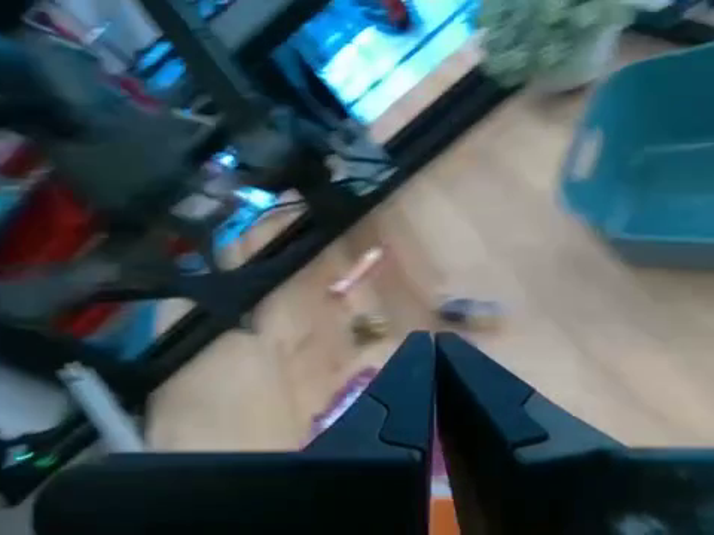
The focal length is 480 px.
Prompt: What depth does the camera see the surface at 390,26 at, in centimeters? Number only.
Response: 305.9

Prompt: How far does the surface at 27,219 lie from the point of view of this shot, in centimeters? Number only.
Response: 222.5

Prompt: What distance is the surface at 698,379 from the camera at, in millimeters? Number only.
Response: 277

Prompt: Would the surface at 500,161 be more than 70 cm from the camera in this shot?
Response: Nope

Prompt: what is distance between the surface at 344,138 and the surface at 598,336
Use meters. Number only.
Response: 0.463

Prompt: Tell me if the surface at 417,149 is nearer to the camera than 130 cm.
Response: Yep

